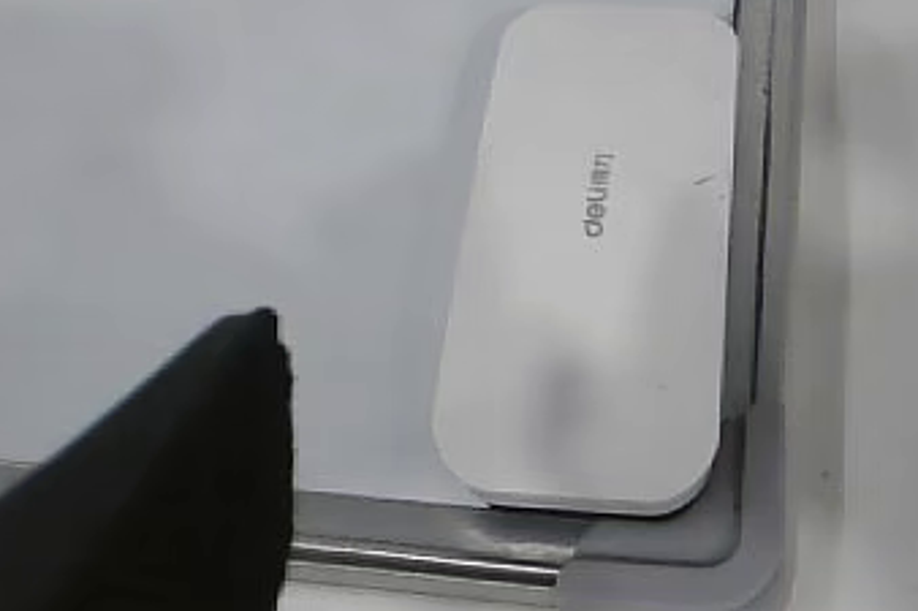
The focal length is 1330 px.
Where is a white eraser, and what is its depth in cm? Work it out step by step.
Pixel: (590, 248)
Edge pixels: (459, 250), (727, 267)
Size in the image = sqrt((727 - 459)^2 + (267 - 250)^2) = 269 px
True size: about 6.3 cm
Depth = focal length * true size / size in the image = 1330 * 6.3 / 269 = 31.1 cm
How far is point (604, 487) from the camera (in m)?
0.283
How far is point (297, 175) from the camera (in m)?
0.360
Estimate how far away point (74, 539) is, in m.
0.081
